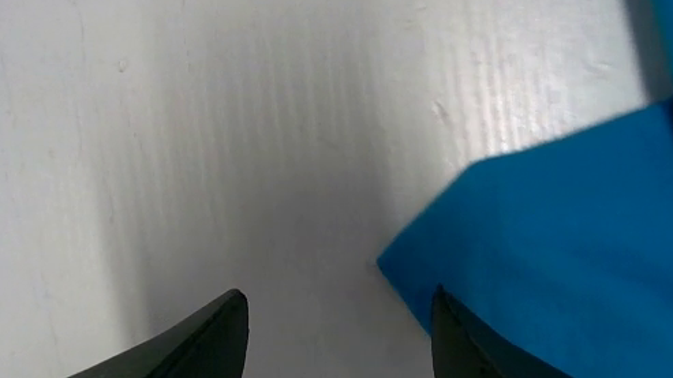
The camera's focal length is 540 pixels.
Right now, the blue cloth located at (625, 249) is 3.2 inches from the gripper tips.
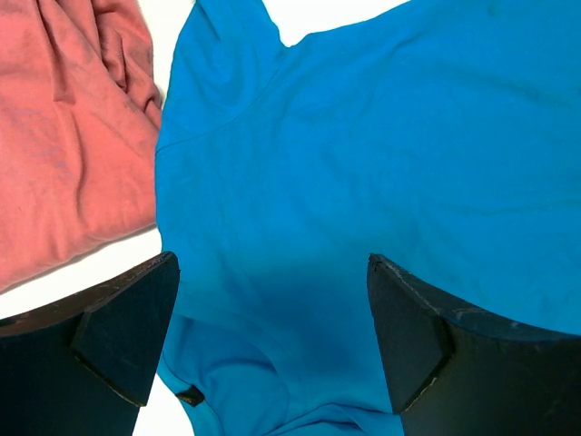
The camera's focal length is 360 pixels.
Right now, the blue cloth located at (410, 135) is 7.3 inches from the gripper tips.
